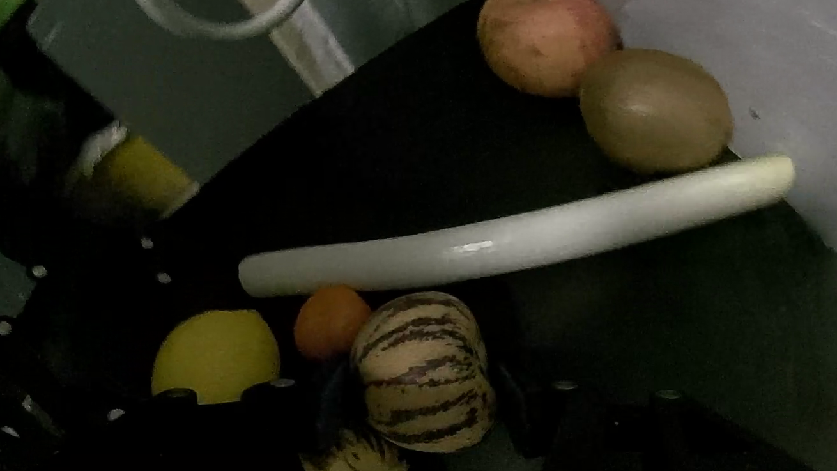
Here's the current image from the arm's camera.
To reach the white tube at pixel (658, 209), does the striped melon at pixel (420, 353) need to go left or right, judging by the image?
=> right
Is the striped melon broader than 2 cm? Return a boolean.
=> true
versus the striped melon, is the white tube farther or closer in camera depth?
=> farther
Which way, up or down in the image, would the striped melon have to slide to end up at the white tube?
=> up
